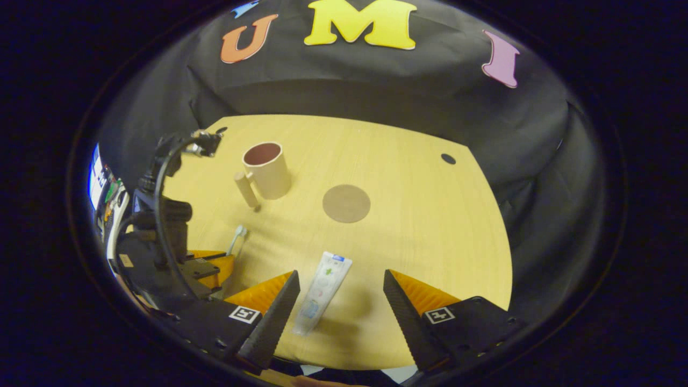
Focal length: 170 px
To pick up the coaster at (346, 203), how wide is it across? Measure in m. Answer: Roughly 0.091 m.
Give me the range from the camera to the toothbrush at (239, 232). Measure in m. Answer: Roughly 0.249 m.
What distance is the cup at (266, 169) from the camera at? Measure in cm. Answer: Roughly 25.7 cm.
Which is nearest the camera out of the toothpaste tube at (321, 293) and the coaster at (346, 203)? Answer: The toothpaste tube.
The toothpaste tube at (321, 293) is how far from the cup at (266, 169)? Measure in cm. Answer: Roughly 22.9 cm.
